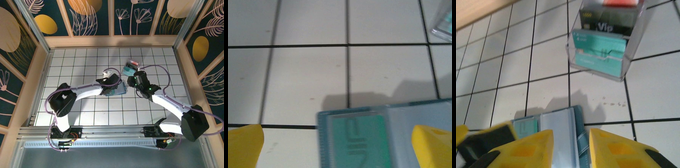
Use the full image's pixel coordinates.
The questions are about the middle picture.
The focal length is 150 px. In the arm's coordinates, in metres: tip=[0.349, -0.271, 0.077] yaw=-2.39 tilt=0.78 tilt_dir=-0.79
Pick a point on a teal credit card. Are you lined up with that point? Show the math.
Teal credit card: at (360, 141)
Where the gripper would land if it went straight down: (338, 130)
Gap right in the image ~ 0.023 m
Gap up in the image ~ -0.011 m
Image right, in the arm's axes = (cos(yaw), sin(yaw)) = (cos(-2.39), sin(-2.39)) = (-0.731, -0.683)
Image up, in the arm's axes = (-sin(yaw), cos(yaw)) = (0.683, -0.731)
Move = gap right * image right + gap up * image up = 0.023 * (-0.731, -0.683) + (-0.011) * (0.683, -0.731) = (-0.024, -0.008) m
Goal = tip + move = (0.349, -0.271) + (-0.024, -0.008) = (0.325, -0.279) m
Distance to move = sqrt((-0.024)**2 + (-0.008)**2) = 0.025 m
Lined up (within 0.02 m)? 0.025 >= 0.02, so no
